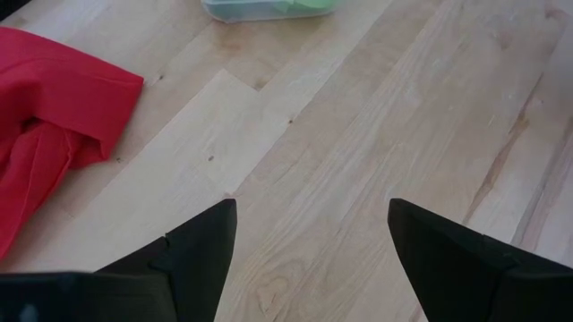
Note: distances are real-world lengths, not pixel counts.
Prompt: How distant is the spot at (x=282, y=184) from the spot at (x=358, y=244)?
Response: The real-world distance between the spot at (x=358, y=244) and the spot at (x=282, y=184) is approximately 8.7 cm.

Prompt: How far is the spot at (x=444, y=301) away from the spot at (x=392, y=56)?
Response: The spot at (x=392, y=56) lies at a distance from the spot at (x=444, y=301) of about 30.0 cm.

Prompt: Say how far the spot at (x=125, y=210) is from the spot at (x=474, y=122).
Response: The segment joining the spot at (x=125, y=210) and the spot at (x=474, y=122) has a length of 35.5 cm.

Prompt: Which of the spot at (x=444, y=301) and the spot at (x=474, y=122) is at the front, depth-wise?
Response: Looking at the spot at (x=444, y=301) and the spot at (x=474, y=122), the camera sits closer to the spot at (x=444, y=301).

